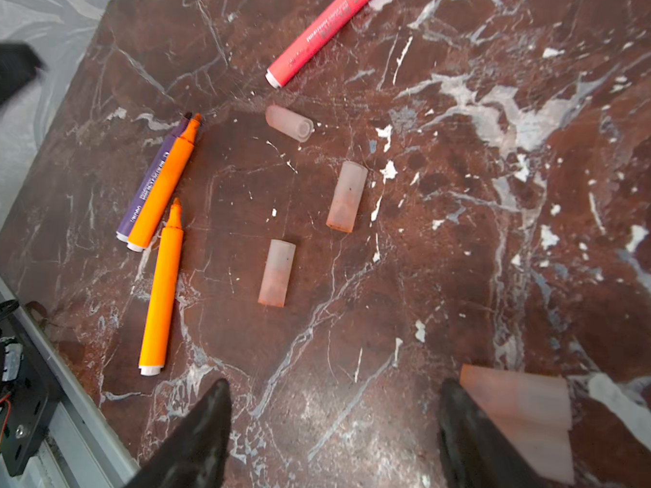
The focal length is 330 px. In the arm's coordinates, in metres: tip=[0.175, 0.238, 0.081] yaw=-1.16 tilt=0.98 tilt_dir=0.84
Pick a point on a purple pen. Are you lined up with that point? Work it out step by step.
Purple pen: pixel (150, 181)
Spot straight below the gripper: (408, 378)
Offset right in the picture ≈ -0.214 m
Offset up in the picture ≈ 0.143 m
Picture right, in the arm's axes = (cos(yaw), sin(yaw)) = (cos(-1.16), sin(-1.16)) = (0.399, -0.917)
Picture up, in the arm's axes = (-sin(yaw), cos(yaw)) = (0.917, 0.399)
Move = offset right * picture right + offset up * picture up = -0.214 * (0.399, -0.917) + 0.143 * (0.917, 0.399) = (0.046, 0.253) m
Target = tip + move = (0.175, 0.238) + (0.046, 0.253) = (0.221, 0.491) m
Distance to move = sqrt(0.046^2 + 0.253^2) = 0.257 m
Lined up (within 0.02 m)? 0.257 >= 0.02, so no
